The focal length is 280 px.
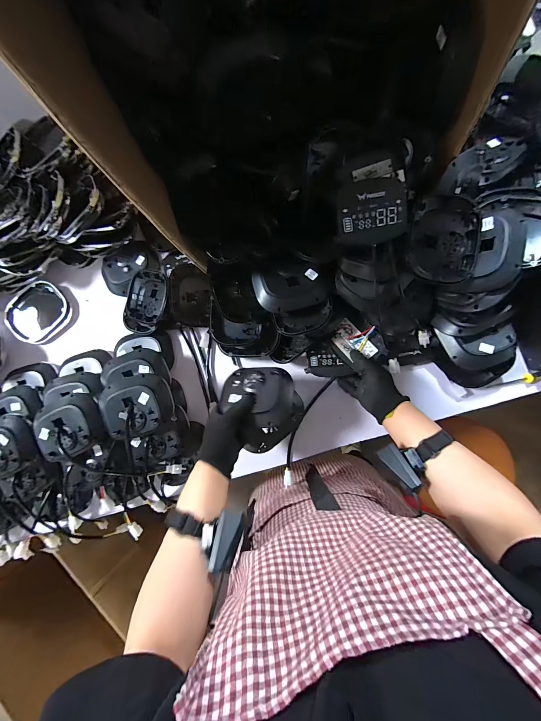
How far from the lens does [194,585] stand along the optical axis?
342 mm

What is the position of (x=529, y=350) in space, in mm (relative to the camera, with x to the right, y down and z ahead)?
(497, -20, 535)

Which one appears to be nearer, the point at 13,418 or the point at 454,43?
the point at 454,43

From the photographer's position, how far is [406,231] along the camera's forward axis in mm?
437

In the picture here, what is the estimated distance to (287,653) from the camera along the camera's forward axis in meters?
0.21

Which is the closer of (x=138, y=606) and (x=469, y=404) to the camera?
(x=138, y=606)

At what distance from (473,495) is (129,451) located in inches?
22.09

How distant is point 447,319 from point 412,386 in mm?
151

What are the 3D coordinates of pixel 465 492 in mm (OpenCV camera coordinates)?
(242, 164, 347)

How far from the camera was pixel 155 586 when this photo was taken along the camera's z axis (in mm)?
336

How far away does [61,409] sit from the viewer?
54.0 cm

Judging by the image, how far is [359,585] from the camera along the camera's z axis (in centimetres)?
22.8

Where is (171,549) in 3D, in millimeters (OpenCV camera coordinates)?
(-126, 242, 357)

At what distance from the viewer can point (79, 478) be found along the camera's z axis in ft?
1.85

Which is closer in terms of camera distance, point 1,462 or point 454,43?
point 454,43

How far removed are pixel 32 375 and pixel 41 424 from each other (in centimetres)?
17.8

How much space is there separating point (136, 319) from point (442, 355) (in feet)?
2.14

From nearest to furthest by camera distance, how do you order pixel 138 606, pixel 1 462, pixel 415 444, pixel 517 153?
pixel 138 606 < pixel 415 444 < pixel 517 153 < pixel 1 462

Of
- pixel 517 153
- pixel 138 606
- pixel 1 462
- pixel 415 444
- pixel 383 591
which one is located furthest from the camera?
pixel 1 462

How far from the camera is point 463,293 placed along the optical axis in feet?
1.52

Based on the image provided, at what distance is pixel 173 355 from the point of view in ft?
2.09

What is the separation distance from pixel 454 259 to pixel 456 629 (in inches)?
18.34

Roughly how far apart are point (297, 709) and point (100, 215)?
0.76 metres
